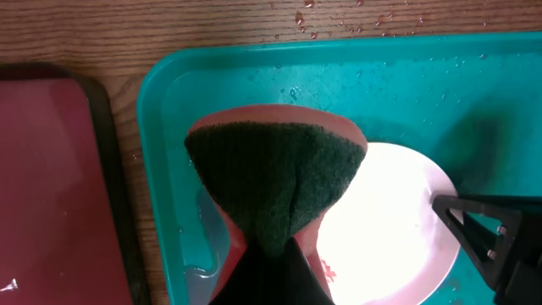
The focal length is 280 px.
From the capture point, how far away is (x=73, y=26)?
0.670 ft

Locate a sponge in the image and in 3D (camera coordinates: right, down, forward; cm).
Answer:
(275, 179), at (0.1, 0.8, 8.0)

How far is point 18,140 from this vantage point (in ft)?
0.711

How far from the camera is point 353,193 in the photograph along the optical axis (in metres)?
0.249

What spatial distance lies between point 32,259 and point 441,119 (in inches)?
15.18

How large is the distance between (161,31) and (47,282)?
0.247 m

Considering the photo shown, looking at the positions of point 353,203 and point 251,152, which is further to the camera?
point 353,203

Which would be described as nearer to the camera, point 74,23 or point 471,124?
point 74,23

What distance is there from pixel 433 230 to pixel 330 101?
0.537 ft

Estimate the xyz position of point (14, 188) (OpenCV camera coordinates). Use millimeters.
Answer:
(-214, 29, 227)

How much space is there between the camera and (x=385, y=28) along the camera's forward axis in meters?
0.222

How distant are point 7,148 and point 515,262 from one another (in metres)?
0.383

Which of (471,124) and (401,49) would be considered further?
(471,124)

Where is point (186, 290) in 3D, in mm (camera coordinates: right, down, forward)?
(-83, 133, 265)

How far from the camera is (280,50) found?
0.209m

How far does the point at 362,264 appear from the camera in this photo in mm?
271

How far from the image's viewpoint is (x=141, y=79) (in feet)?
0.712

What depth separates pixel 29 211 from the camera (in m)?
0.233
